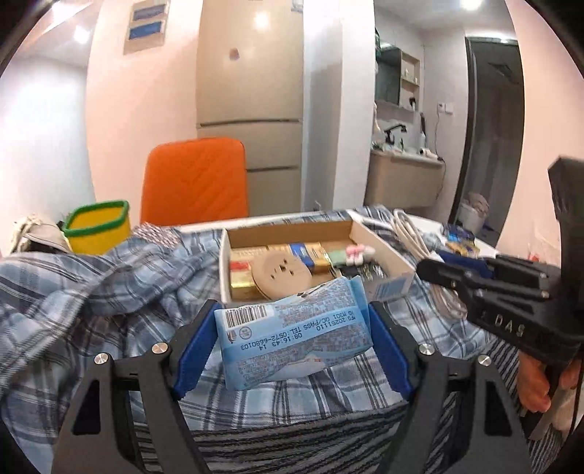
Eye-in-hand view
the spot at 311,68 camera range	1270 mm
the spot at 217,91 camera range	807 mm
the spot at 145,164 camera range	1254 mm
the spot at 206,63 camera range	714 mm
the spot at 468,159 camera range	1431 mm
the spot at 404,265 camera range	282 mm
